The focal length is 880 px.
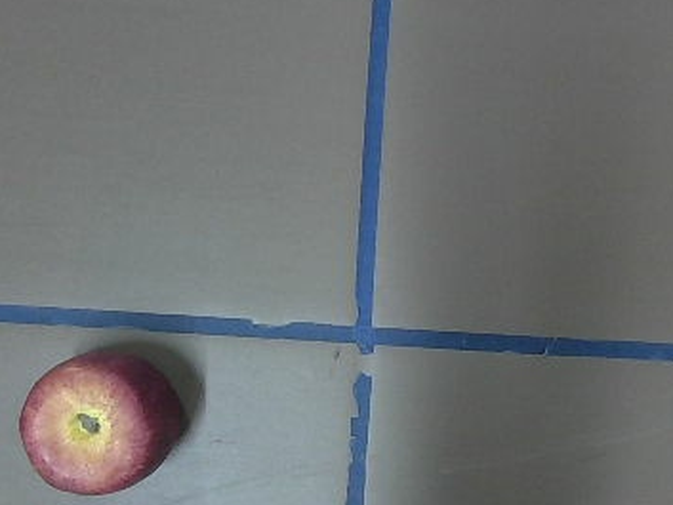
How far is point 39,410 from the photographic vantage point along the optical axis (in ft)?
1.459

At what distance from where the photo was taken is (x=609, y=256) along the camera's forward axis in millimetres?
481

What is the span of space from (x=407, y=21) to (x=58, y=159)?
0.675ft

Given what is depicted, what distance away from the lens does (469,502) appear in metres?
0.486

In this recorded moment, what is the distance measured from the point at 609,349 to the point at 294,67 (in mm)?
233

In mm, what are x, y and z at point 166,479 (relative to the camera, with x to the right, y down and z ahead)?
(-96, 128, 499)

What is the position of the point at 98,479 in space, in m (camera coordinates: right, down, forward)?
(-0.119, 0.113, 0.443)

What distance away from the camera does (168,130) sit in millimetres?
500

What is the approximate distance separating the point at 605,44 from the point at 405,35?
0.109 meters

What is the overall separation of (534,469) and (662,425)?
2.97 inches

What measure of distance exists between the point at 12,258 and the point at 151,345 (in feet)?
0.297

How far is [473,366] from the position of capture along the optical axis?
486mm

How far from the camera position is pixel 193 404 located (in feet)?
1.635

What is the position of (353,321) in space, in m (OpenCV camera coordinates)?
(0.010, 0.038, 0.492)

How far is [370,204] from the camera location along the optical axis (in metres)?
0.492

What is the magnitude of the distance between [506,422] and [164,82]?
266 millimetres

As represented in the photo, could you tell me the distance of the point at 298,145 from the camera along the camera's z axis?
1.624 ft

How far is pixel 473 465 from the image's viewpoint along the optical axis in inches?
19.12
